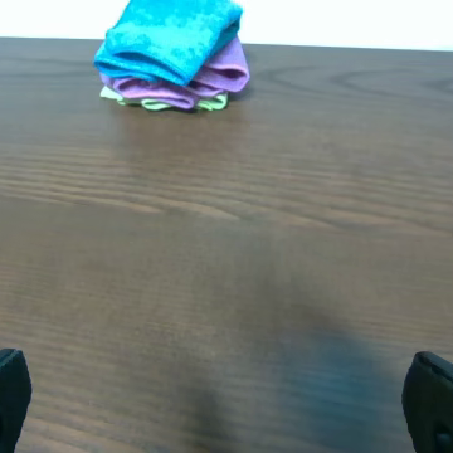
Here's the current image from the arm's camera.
I want to know the distance between the gripper fingertips and the bright blue cloth located at (169, 33). (Unit: inches) Return JSON.
=> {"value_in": 14.6}
Is the arm lined up on the purple cloth located at (223, 76), give or take 2 inches? Return JSON.
=> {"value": true}
Along the gripper's forward direction, how far do the fingertips have left to the purple cloth located at (223, 76)? (Unit: inches) Return JSON.
=> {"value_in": 15.0}
